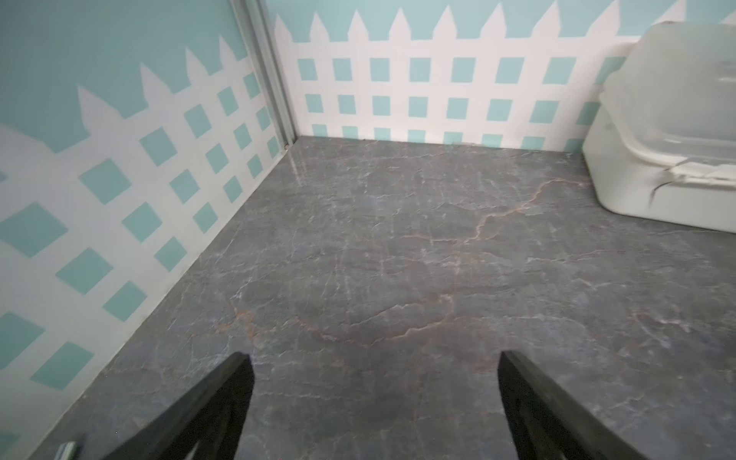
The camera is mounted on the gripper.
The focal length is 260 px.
How far is the white lidded box @ [657, 179] from me, looking through this camera, in cm? No need to be exact.
Answer:
24 centimetres
How much is the distance from the spot at pixel [412, 406] to the white lidded box @ [657, 179], in cm? No need to be exact.
Answer:
29 centimetres
Calculate the distance from the spot at pixel [392, 143] to the spot at pixel [664, 193]. Answer in cm. No need to be exact.
Answer:
32 centimetres
I'm trying to tell which is farther from the camera, the spot at pixel [580, 154] or the spot at pixel [358, 260].
Answer:
the spot at pixel [580, 154]
How far apart, point to point, are the spot at pixel [358, 260] and the spot at pixel [517, 191], in cm? No need to be exact.
Answer:
21 centimetres
70 centimetres: is the spot at pixel [517, 191] farther than that from the camera? (Y/N)
Answer:
N
For my depth test, please say which of the spot at pixel [392, 143] and the spot at pixel [375, 222] is the farther object.
Answer:
the spot at pixel [392, 143]
